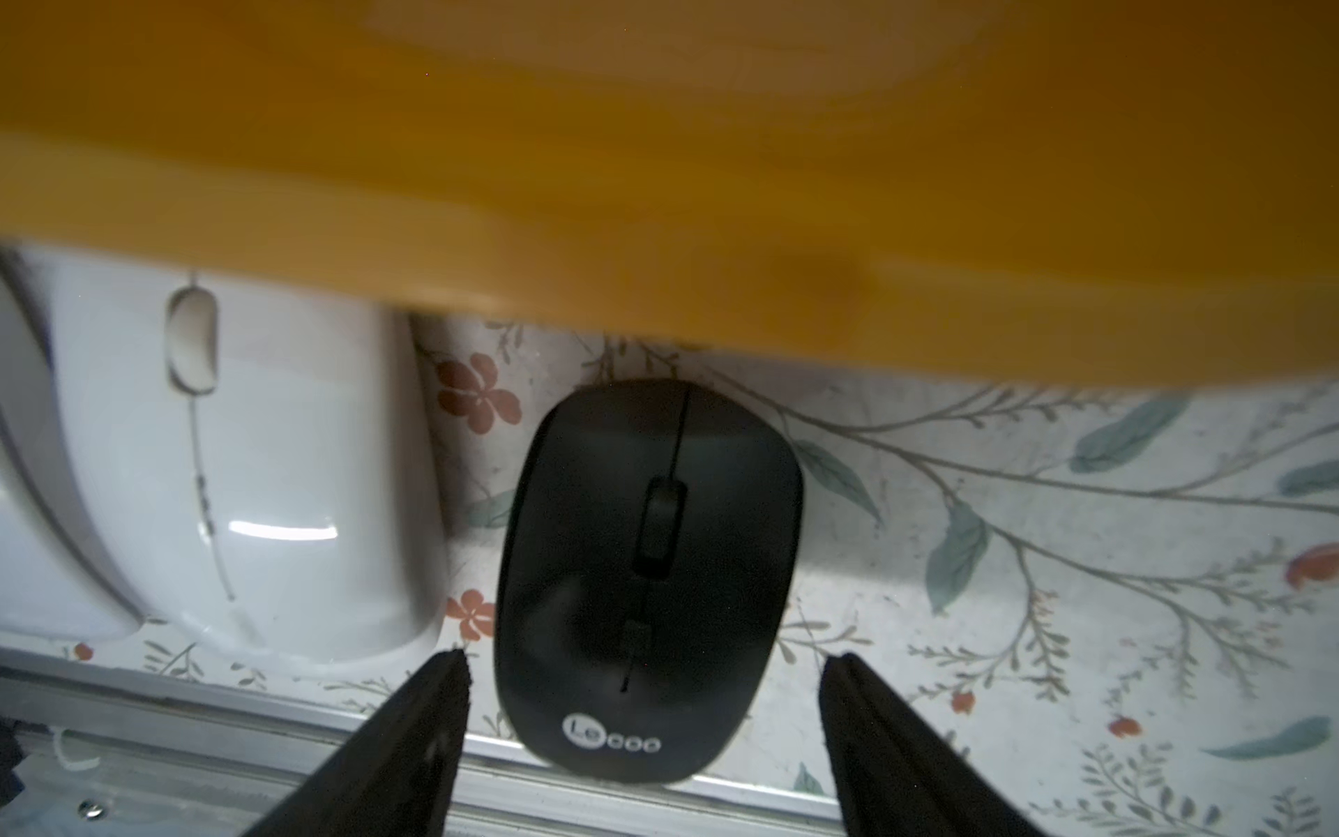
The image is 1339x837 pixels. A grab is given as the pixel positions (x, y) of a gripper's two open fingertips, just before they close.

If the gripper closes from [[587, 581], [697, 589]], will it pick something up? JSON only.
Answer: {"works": false, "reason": "too_narrow"}

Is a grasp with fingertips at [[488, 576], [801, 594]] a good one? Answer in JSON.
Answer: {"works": true}

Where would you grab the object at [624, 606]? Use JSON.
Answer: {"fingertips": [[485, 533], [789, 607]]}

